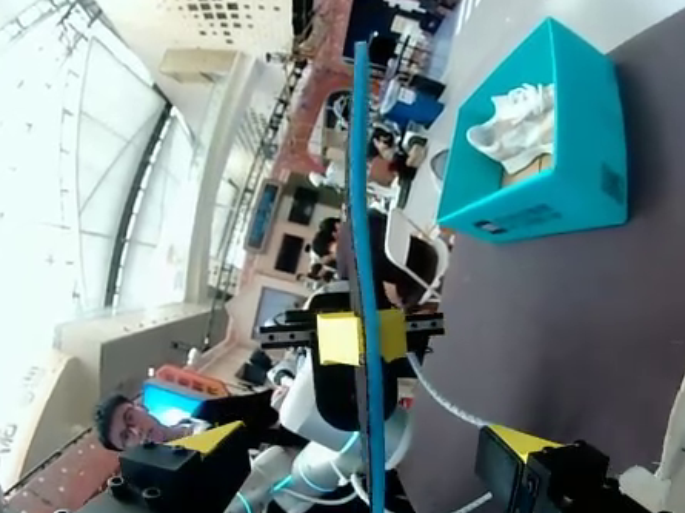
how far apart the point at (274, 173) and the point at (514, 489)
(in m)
roughly 7.75 metres
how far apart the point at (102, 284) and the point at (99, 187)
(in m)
roughly 2.22 metres
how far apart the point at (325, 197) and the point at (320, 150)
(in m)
roughly 1.08 metres
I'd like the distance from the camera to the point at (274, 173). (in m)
roughly 7.36 metres
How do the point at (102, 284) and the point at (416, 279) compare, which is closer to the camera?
the point at (416, 279)
